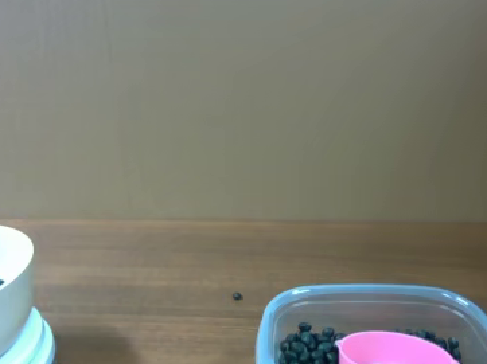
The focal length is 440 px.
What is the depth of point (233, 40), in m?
0.538
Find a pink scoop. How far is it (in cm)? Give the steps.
Position in the image: (396, 357)
Edge pixels: (339, 360), (458, 363)
Size in the image = √((458 − 339)² + (363 − 360)²) = 119 px
Physical size ≈ 7.6 cm
Depth = focal length × physical size / size in the image = 440 × 7.6 / 119 = 28.1 cm
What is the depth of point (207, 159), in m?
0.603
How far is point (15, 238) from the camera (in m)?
0.358
